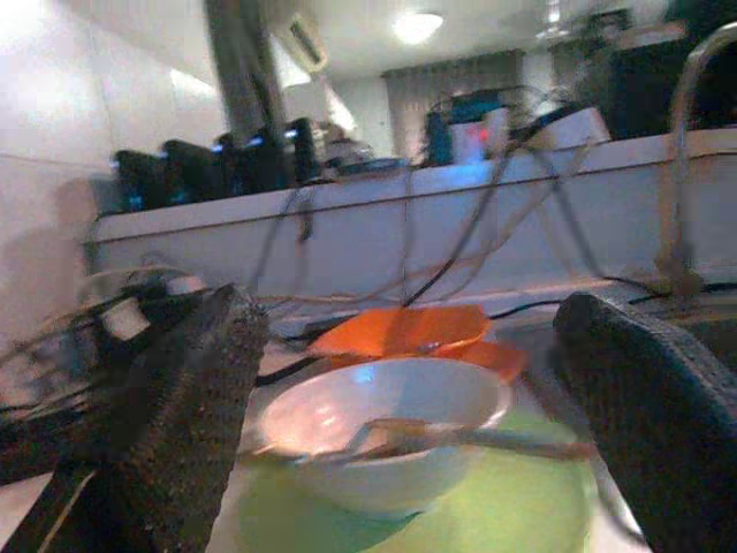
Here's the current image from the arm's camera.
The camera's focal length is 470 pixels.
The white bowl at (386, 393) is at a depth of 363 mm.
In this image, the depth of the spot at (515, 189) is roughly 644 mm.
Straight-line distance, the spot at (74, 331) to the white bowl at (386, 393): 496 mm.
The spot at (60, 244) lies at roughly 685 mm from the camera.
In this image, the spot at (74, 331) is behind the spot at (206, 417) by roughly 559 mm.
Looking through the camera, the spot at (466, 191) is about 648 mm away.
Relative to the camera, the spot at (592, 35) sits at a depth of 822 mm.
Measured in 3D, the distance from the spot at (515, 189) to the spot at (409, 274) is 190 mm.
